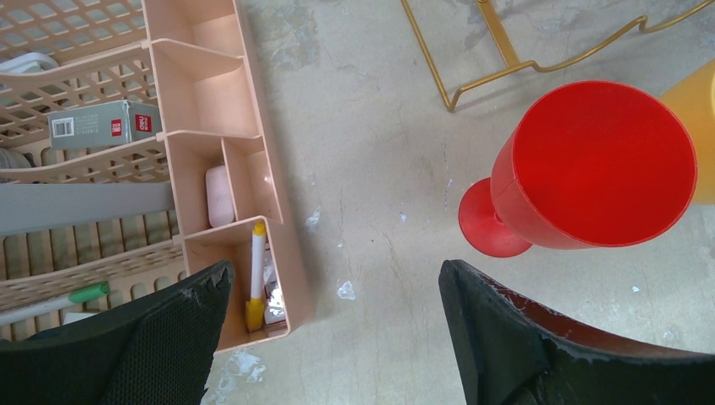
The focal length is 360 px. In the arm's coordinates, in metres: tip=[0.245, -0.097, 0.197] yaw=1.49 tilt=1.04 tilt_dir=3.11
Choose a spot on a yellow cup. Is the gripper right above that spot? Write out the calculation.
Yellow cup: pixel (689, 99)
Spot straight below the gripper: (369, 275)
Error right in the picture ≈ 0.175 m
Error up in the picture ≈ 0.086 m
Picture right, in the arm's axes = (cos(yaw), sin(yaw)) = (cos(1.49), sin(1.49)) = (0.081, 0.997)
Picture up, in the arm's axes = (-sin(yaw), cos(yaw)) = (-0.997, 0.081)
Move = error right * picture right + error up * picture up = 0.175 * (0.081, 0.997) + 0.086 * (-0.997, 0.081) = (-0.072, 0.181) m
Goal = tip + move = (0.245, -0.097) + (-0.072, 0.181) = (0.173, 0.084) m
Length of the move = sqrt((-0.072)^2 + 0.181^2) = 0.195 m
Lined up (within 0.02 m)? 0.195 >= 0.02, so no
